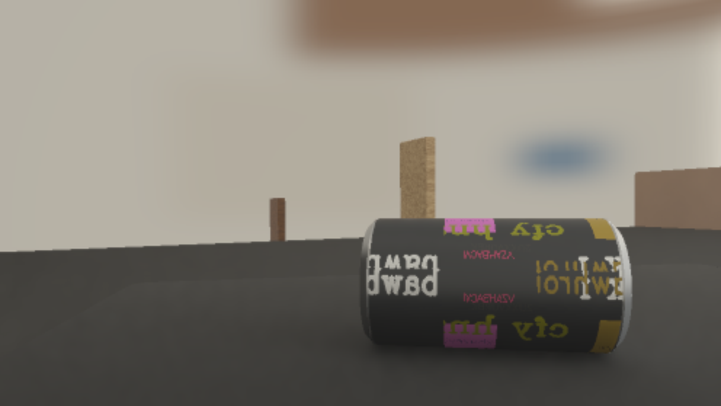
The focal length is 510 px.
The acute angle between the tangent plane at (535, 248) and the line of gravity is 39°.
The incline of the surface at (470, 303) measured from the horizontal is 82°.
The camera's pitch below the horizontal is 0°.
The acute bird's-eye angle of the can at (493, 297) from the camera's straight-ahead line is 79°.
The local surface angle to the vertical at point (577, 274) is 17°.
